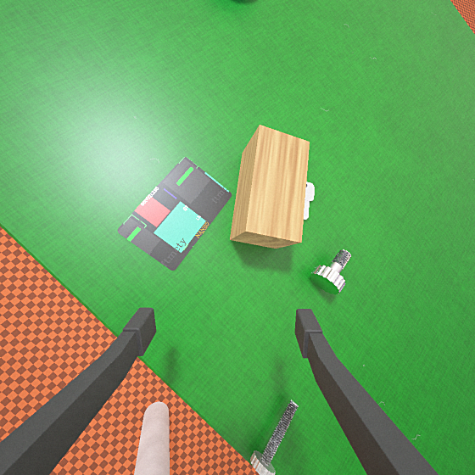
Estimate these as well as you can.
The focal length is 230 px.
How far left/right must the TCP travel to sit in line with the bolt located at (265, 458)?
right by 2.7 centimetres

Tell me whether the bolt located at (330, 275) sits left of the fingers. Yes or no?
no

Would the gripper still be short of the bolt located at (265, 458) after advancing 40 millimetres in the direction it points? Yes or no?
no

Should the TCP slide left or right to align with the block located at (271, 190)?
right

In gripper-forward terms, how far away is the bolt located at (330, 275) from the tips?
7.9 centimetres

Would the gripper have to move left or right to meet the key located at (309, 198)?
right

